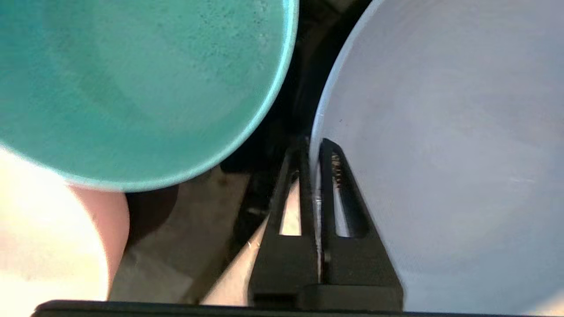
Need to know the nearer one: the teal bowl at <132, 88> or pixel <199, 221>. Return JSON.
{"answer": "teal bowl at <132, 88>"}
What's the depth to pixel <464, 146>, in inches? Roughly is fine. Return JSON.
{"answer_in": 6}
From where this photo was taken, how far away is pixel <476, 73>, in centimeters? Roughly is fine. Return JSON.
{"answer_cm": 15}
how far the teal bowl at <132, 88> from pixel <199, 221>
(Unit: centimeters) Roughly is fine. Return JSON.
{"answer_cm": 9}
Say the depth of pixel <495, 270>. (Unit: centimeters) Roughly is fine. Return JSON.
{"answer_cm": 18}
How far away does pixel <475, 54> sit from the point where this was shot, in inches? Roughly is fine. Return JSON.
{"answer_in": 6}
